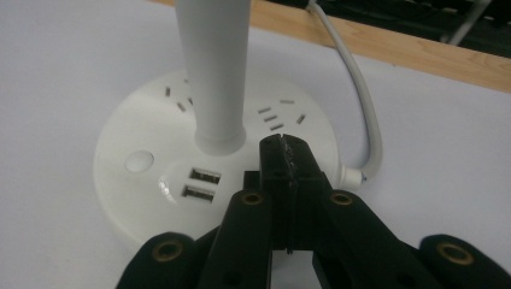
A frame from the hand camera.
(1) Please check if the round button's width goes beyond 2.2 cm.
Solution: no
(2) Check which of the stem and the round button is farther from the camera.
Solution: The round button, by depth.
